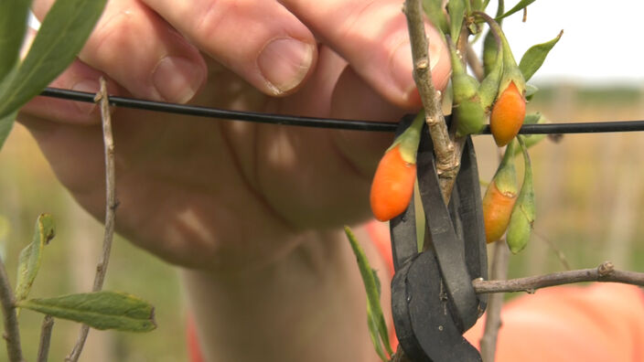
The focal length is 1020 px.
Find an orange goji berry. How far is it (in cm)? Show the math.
Position in the image: (392, 186)
Edge pixels: (384, 220), (399, 144)
Size in pixels = sqrt((399 - 384)^2 + (220 - 144)^2) = 77 px
Real size ≈ 1.7 cm
Distance from the camera = focal length * real size / size in pixels = 1020 * 1.7 / 77 = 22.5 cm
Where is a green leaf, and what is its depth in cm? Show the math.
Position in the image: (99, 311)
Edge pixels: (18, 302), (154, 316)
Size in pixels = sqrt((154 - 18)^2 + (316 - 302)^2) = 137 px
Real size ≈ 2.8 cm
Distance from the camera = focal length * real size / size in pixels = 1020 * 2.8 / 137 = 20.8 cm
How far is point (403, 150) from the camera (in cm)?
22.0
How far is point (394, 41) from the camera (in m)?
0.251
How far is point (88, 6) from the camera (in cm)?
18.2
